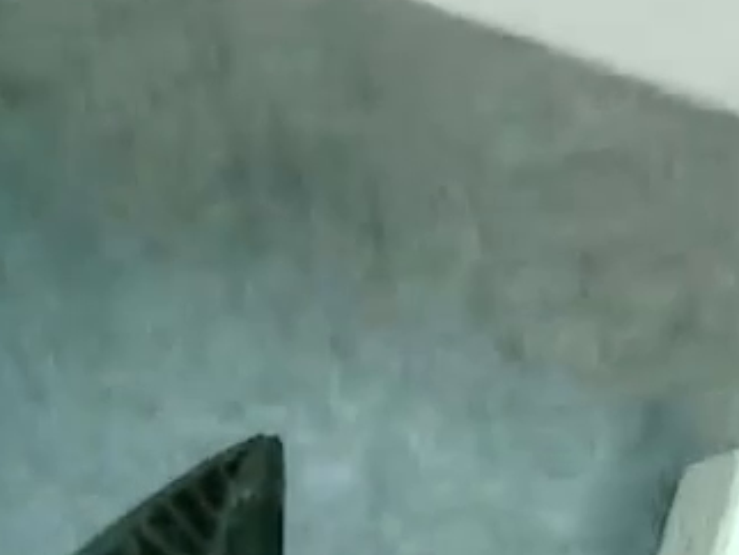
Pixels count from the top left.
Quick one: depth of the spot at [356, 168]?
0.256m

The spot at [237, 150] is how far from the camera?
0.251m

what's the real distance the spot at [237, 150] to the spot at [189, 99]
0.018m

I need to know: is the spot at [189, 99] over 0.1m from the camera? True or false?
True

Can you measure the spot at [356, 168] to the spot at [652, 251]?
0.079m

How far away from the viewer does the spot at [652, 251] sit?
0.265m

